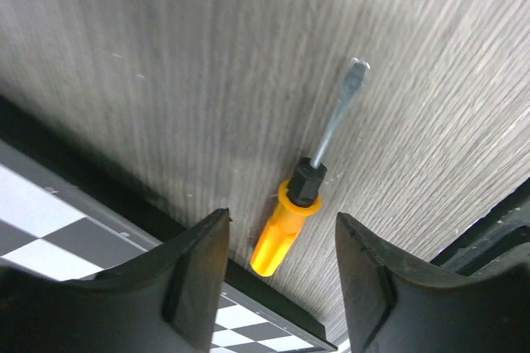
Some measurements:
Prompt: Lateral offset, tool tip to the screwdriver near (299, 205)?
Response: 0.3 in right

